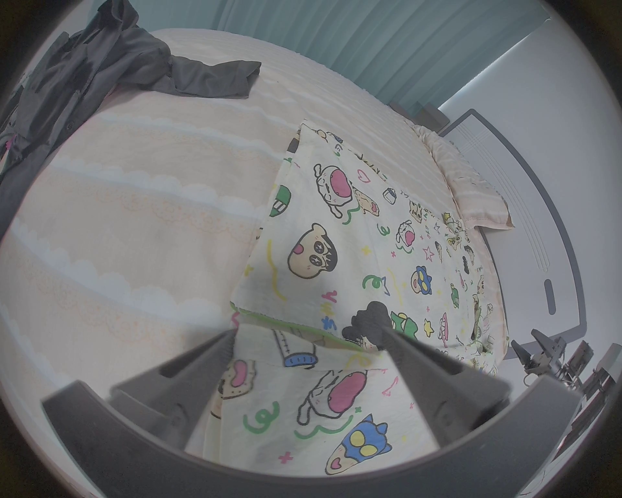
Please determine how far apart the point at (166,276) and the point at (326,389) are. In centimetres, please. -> About 11.9 cm, straight-line.
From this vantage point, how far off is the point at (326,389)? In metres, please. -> Its depth is about 0.086 m.
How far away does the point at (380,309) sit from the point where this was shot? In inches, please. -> 4.9 in or so.
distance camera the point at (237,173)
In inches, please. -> Depth: 5.0 in.
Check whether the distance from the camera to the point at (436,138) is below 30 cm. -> no
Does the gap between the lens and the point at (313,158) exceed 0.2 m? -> no
